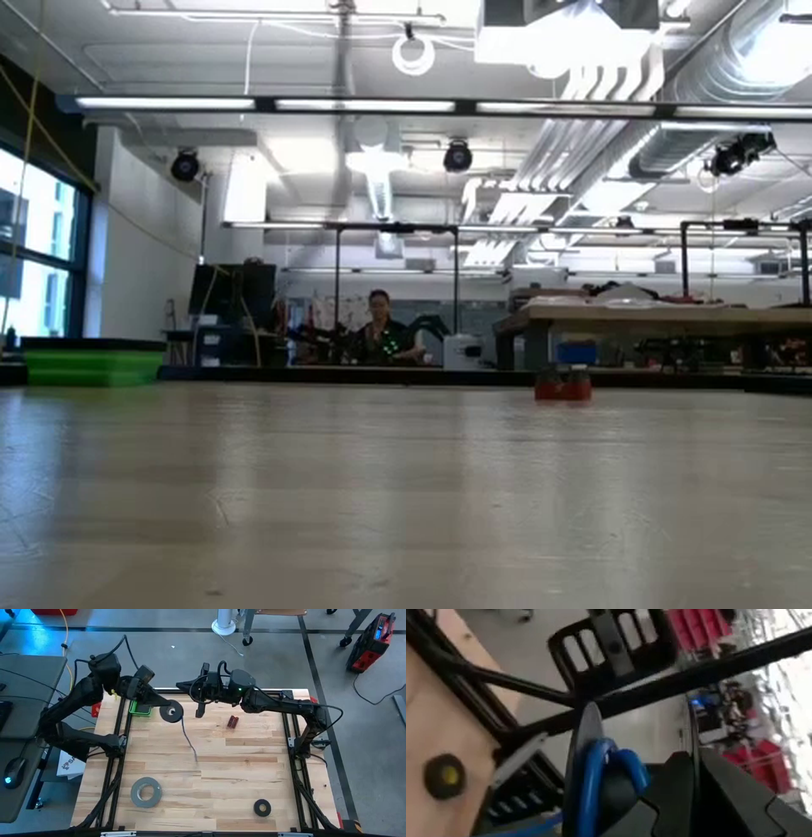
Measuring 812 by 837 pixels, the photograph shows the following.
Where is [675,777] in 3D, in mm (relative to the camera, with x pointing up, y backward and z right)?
(-12, -83, 14)

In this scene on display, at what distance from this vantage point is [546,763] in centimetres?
99.6

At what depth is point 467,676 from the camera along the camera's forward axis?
79.6 centimetres

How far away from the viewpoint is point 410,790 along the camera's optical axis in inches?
25.22

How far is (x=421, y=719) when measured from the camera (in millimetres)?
704

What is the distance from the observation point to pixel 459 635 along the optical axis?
841 mm

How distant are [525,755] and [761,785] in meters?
0.791

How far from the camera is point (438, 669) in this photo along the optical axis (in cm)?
76.6

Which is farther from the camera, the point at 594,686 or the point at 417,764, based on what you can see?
the point at 417,764

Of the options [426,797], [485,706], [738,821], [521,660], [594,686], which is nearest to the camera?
[738,821]

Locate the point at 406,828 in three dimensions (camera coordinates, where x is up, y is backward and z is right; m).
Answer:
(-0.154, -0.616, -0.296)

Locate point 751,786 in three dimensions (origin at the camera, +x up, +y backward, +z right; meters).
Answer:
(-0.013, -0.076, 0.029)

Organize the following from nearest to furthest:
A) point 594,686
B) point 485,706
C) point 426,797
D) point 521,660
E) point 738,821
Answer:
1. point 738,821
2. point 594,686
3. point 426,797
4. point 485,706
5. point 521,660

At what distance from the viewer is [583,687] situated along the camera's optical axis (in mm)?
202

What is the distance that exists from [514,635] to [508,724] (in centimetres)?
201.6

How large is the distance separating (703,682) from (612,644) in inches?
22.74

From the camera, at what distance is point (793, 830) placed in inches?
2.33

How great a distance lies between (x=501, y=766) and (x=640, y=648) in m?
0.684

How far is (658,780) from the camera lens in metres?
0.082

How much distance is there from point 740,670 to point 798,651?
0.368ft

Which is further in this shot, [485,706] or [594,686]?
[485,706]

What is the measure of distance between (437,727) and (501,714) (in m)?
0.183

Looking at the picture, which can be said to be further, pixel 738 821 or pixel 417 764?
pixel 417 764
